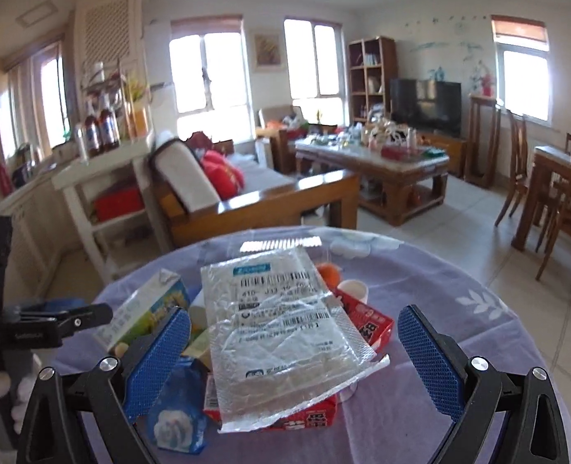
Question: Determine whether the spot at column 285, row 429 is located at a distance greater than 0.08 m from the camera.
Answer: Yes

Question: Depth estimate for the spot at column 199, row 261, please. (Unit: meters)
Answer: 0.37 m

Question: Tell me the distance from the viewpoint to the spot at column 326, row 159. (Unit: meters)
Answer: 2.27 m

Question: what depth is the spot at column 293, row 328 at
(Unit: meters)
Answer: 0.17 m

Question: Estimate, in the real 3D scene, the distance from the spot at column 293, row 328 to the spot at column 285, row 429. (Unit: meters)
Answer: 0.09 m

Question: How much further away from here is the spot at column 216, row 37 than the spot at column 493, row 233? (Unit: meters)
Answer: 1.08 m

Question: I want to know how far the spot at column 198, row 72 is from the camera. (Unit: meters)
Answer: 2.79 m

